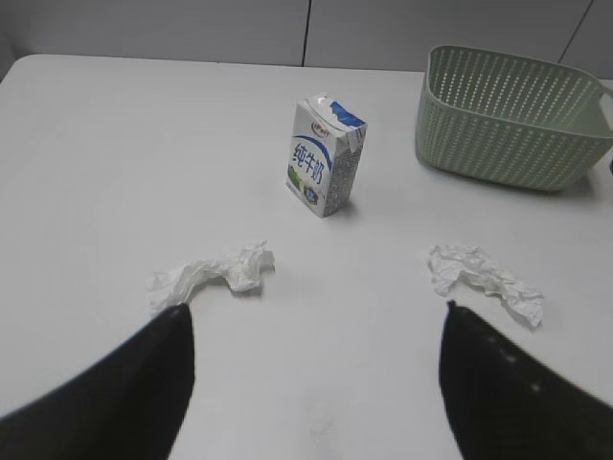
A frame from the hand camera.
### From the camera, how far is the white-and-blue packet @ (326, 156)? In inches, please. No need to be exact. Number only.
17

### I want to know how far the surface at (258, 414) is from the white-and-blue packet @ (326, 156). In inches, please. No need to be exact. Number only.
9

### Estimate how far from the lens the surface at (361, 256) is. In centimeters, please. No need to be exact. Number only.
44

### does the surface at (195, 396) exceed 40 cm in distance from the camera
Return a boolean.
False

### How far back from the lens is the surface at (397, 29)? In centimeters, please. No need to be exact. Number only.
68

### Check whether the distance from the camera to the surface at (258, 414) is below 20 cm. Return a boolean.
False

